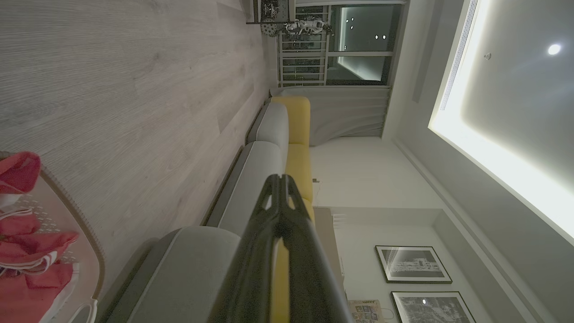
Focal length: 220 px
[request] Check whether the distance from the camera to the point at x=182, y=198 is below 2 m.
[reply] Yes
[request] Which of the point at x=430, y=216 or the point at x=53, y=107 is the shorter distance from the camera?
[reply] point at x=53, y=107
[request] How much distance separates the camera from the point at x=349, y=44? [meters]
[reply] 3.81
